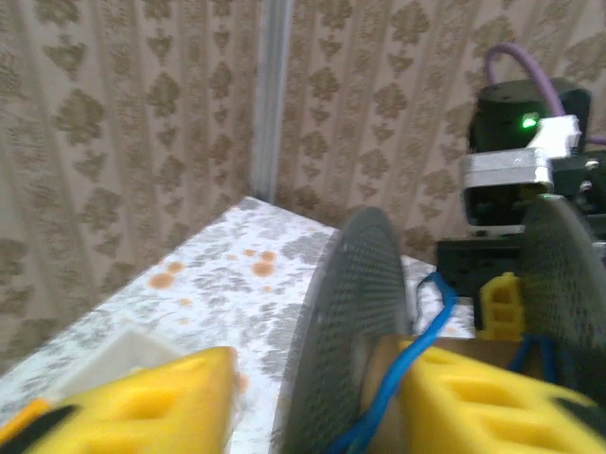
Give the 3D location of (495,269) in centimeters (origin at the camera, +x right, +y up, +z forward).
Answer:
(11.4, -2.5, 22.1)

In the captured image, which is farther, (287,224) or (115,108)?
(287,224)

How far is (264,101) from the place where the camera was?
80.3 cm

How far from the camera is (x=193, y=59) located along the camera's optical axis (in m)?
0.59

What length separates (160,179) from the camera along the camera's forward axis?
0.62 m

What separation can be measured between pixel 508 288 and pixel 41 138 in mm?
487

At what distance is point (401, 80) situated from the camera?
685mm

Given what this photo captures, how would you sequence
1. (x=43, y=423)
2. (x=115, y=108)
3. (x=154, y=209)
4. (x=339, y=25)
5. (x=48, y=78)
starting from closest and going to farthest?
(x=43, y=423) → (x=48, y=78) → (x=115, y=108) → (x=154, y=209) → (x=339, y=25)

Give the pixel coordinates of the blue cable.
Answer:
(413, 357)

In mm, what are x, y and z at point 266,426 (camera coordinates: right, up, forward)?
(-50, -252, 465)

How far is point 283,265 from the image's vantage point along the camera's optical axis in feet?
2.37

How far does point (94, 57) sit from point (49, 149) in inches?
4.86

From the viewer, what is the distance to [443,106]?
67.3 centimetres

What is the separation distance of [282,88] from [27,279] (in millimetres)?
579

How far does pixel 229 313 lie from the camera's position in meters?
0.61

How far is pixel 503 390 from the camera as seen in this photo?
0.229 feet

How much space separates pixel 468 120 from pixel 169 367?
706 millimetres

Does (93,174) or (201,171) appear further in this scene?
(201,171)
